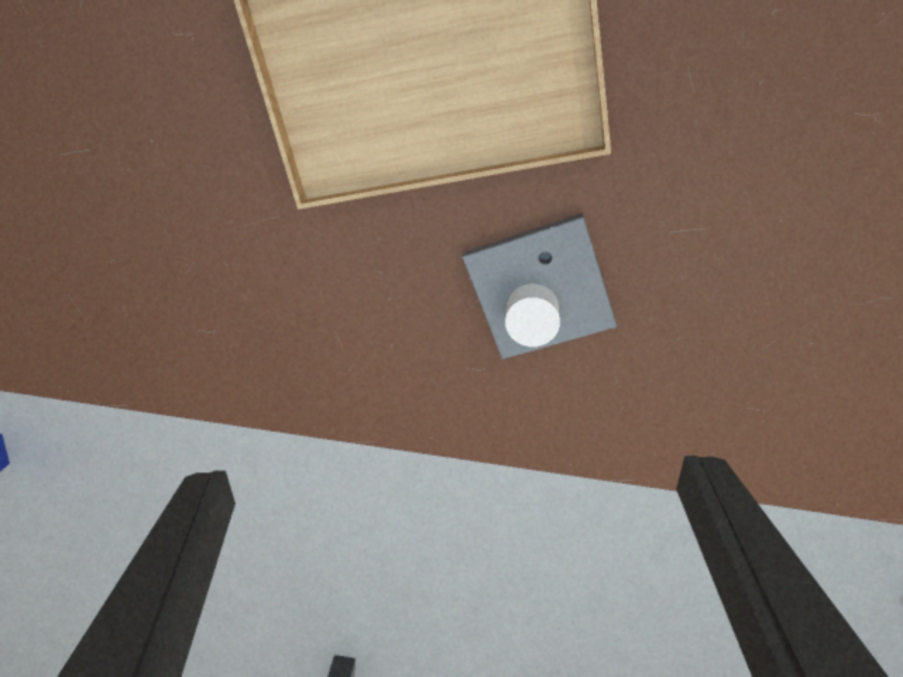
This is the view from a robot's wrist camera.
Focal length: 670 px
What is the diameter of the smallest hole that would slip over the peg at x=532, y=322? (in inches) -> 1.1
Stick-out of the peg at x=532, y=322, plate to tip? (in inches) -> 0.8
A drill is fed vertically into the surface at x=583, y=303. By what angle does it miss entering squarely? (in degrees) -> 0
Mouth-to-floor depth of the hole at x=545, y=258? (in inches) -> 0.3
